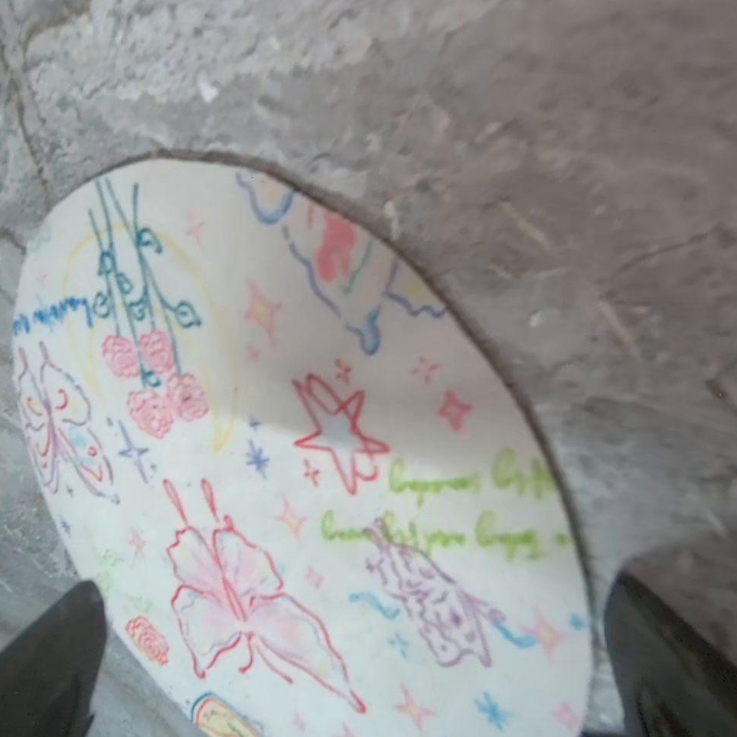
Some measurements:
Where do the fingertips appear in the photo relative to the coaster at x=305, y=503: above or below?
The fingertips appear below the coaster at x=305, y=503 in the photo.
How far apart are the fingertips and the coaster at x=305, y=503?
The distance separating the coaster at x=305, y=503 from the fingertips is 3.5 cm.
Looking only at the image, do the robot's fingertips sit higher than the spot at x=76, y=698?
Yes.
